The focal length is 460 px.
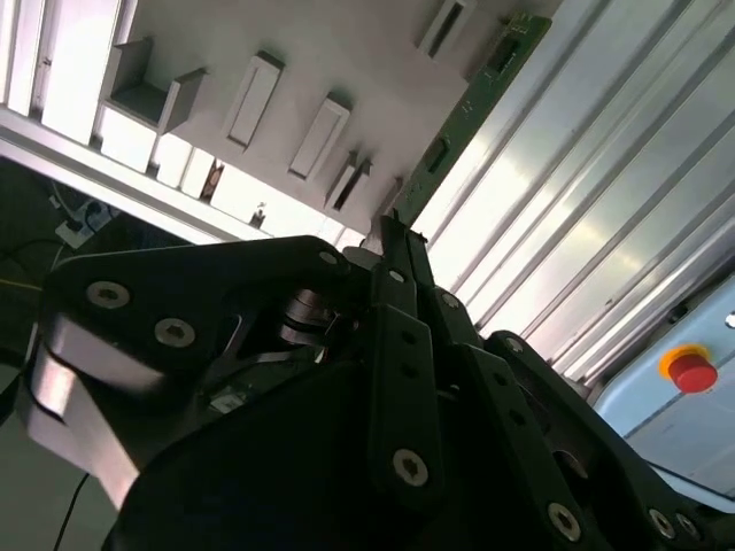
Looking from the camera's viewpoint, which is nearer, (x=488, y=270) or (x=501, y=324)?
(x=488, y=270)

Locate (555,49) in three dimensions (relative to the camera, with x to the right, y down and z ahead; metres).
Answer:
(0.114, -0.134, 0.271)

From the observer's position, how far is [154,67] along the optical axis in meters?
0.28

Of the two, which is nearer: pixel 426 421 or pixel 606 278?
pixel 426 421

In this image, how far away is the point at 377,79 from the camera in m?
0.28

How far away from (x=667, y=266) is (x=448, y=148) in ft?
0.91

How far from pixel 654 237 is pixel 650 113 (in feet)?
0.31

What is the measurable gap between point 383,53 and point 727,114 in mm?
224

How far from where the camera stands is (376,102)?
283 millimetres

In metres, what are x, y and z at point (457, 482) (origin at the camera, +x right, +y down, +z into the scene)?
(0.015, 0.035, 0.076)

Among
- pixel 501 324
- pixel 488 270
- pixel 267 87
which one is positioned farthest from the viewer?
pixel 501 324

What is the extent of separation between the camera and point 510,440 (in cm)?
7.8

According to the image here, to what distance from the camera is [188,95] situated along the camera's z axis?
0.27m

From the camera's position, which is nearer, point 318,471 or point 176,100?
point 318,471

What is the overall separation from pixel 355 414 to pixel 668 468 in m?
0.48

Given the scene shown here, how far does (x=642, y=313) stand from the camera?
370mm

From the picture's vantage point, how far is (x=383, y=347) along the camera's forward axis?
8.8cm

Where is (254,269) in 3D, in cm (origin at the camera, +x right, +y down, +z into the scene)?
(-2.4, -0.1, 10.0)

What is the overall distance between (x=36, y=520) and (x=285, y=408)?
1709 millimetres

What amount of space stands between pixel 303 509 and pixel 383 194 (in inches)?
10.61

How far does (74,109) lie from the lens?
297 mm

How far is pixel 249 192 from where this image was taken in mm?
325

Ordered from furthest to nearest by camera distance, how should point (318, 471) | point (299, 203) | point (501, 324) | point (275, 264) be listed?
1. point (501, 324)
2. point (299, 203)
3. point (275, 264)
4. point (318, 471)
